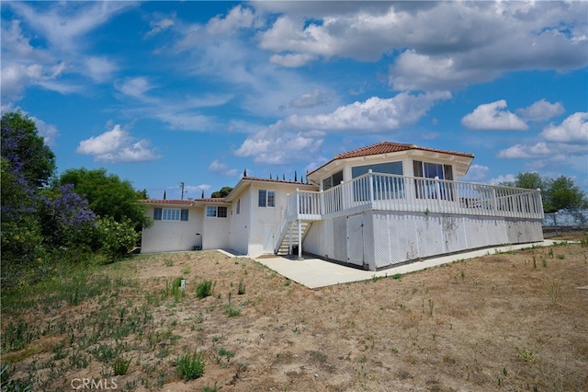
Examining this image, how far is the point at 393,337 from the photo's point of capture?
4602mm

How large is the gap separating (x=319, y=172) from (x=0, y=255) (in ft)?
41.1

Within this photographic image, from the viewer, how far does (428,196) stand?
10.9 m

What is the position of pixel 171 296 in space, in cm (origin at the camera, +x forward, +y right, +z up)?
(771, -307, -252)

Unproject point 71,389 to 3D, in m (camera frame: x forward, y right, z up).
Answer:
(3.34, -2.42, -2.10)

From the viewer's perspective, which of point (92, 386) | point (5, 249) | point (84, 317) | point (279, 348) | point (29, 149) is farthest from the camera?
point (29, 149)

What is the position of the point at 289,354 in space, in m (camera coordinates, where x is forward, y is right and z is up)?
(4.16, -0.06, -2.14)

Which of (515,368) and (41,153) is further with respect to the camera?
(41,153)

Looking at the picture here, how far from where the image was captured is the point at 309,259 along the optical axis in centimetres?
1262

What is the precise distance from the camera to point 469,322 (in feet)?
16.2

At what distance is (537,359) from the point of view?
365 cm

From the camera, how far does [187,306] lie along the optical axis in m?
6.77

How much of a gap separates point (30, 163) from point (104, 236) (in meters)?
10.9

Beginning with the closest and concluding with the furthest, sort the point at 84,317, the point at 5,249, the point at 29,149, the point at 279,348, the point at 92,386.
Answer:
1. the point at 92,386
2. the point at 279,348
3. the point at 84,317
4. the point at 5,249
5. the point at 29,149

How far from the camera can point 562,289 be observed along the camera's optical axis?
19.5 ft

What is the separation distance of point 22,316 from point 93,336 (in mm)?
2731

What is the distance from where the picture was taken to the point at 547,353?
12.4 feet

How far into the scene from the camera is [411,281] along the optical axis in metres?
7.67

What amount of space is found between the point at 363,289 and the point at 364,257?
2346mm

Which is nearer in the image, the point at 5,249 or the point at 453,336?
the point at 453,336

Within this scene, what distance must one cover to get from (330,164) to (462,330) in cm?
1040

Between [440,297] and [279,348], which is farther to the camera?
[440,297]

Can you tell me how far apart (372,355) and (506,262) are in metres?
6.69
